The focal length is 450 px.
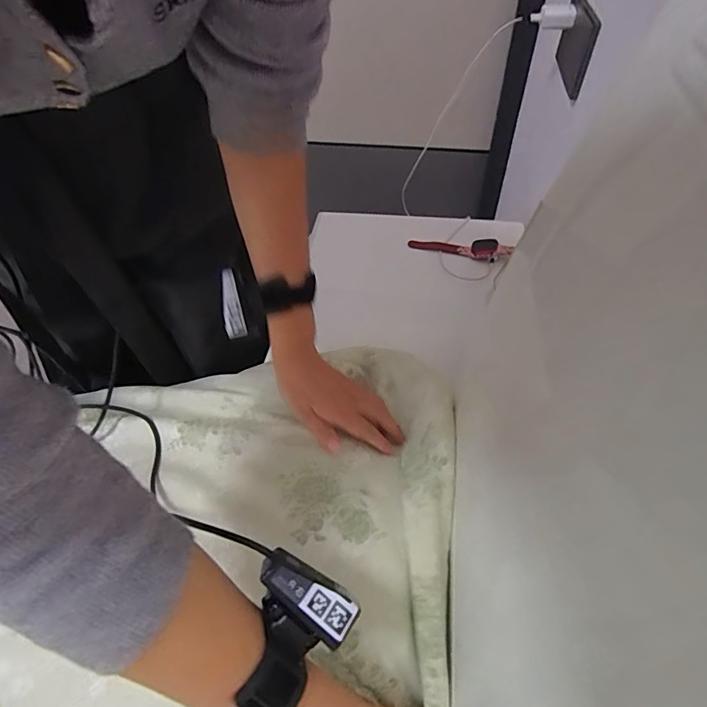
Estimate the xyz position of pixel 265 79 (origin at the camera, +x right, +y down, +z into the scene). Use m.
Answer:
(-0.061, -0.192, 0.319)

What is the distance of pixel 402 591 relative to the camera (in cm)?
38.4

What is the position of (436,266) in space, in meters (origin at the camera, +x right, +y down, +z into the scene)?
(0.169, -0.176, 0.913)

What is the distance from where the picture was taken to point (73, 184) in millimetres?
477

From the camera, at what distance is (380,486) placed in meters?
0.45

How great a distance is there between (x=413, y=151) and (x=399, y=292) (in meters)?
0.28

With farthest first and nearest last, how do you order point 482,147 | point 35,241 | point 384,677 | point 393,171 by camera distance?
point 482,147
point 393,171
point 35,241
point 384,677

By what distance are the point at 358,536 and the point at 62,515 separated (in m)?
0.26

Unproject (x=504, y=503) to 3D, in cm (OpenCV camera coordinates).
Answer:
(13.2, 13.0, 38.7)

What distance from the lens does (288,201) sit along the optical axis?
1.396 feet

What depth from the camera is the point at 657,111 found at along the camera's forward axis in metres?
0.22

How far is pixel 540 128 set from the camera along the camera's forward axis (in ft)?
3.12

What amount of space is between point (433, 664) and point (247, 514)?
0.20m

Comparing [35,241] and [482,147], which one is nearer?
[35,241]

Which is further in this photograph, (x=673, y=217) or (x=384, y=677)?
(x=384, y=677)

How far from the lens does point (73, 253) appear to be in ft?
1.65

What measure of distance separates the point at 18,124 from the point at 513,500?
53.8 centimetres

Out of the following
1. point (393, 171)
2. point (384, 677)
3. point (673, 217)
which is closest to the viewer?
point (673, 217)

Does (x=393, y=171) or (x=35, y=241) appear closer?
(x=35, y=241)

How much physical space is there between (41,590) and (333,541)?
0.784 ft

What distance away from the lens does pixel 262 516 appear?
0.41 metres

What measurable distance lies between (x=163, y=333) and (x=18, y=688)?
1.386ft

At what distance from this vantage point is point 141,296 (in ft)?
1.93
